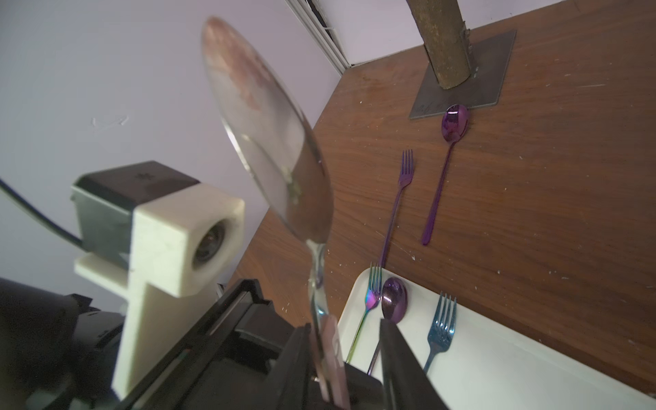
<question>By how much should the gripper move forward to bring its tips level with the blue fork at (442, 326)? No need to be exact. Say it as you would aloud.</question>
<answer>one hundred nine millimetres</answer>
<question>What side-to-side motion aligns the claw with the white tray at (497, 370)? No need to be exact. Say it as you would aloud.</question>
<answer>right by one hundred forty-seven millimetres</answer>
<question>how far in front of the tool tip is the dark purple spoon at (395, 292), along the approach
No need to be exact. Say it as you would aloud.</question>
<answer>one hundred forty-seven millimetres</answer>
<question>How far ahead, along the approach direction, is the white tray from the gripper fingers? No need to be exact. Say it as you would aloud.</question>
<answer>sixty-five millimetres</answer>
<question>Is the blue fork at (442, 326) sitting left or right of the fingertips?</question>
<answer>right</answer>
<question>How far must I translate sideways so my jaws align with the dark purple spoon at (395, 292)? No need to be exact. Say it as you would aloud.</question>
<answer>right by seventy millimetres</answer>
